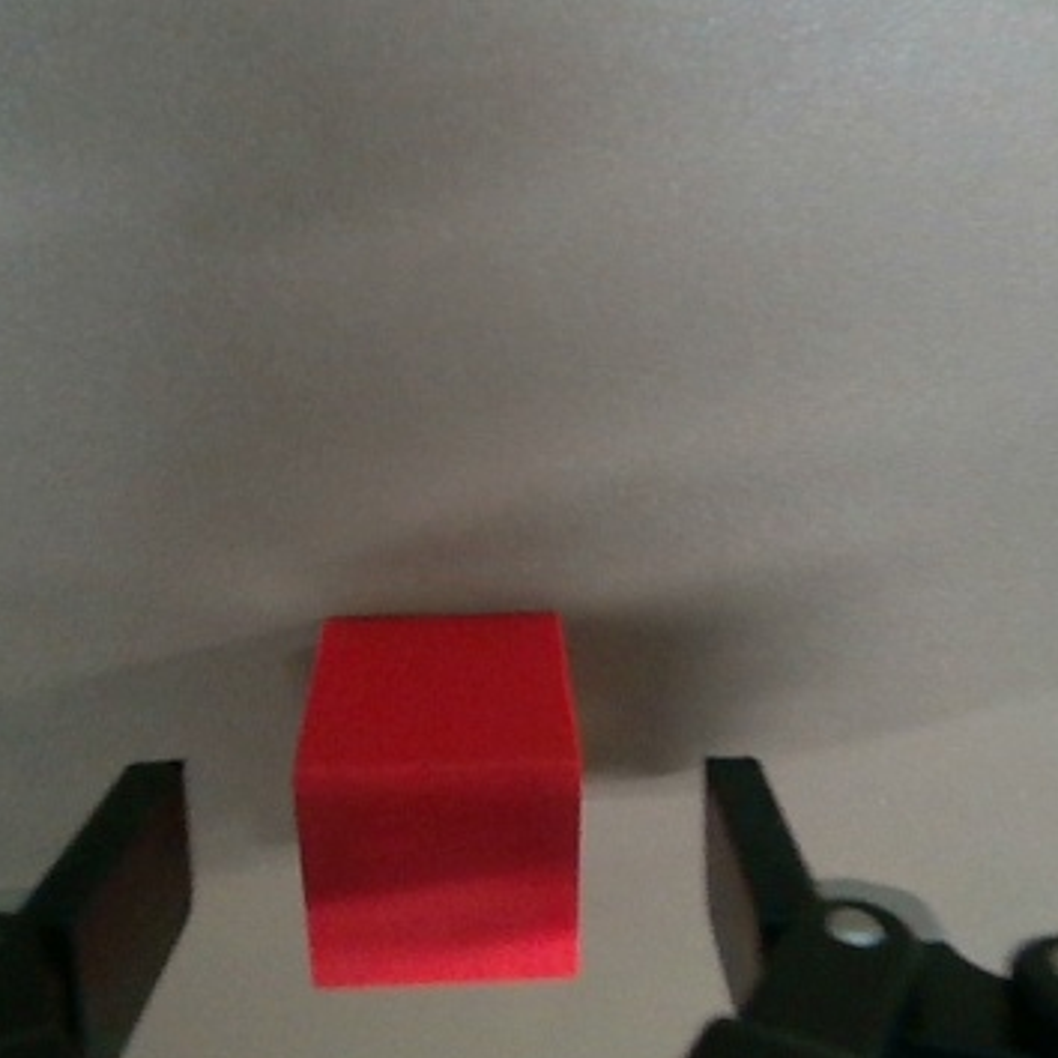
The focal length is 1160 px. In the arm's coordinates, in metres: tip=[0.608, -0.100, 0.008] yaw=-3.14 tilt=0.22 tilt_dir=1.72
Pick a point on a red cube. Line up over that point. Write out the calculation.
Red cube: at (440, 796)
Where the gripper would land: (444, 802)
Offset right in the picture ≈ 0.001 m
Offset up in the picture ≈ 0.016 m
Picture right, in the arm's axes = (cos(yaw), sin(yaw)) = (cos(-3.14), sin(-3.14)) = (-1.000, -0.002)
Picture up, in the arm's axes = (-sin(yaw), cos(yaw)) = (0.002, -1.000)
Move = offset right × picture right + offset up × picture up = 0.001 × (-1.000, -0.002) + 0.016 × (0.002, -1.000) = (-0.001, -0.016) m
New position = tip + move = (0.608, -0.100) + (-0.001, -0.016) = (0.607, -0.116) m
Distance to move = √((-0.001)² + (-0.016)²) = 0.016 m
Already lined up (within 0.02 m)? 0.016 < 0.02, so yes
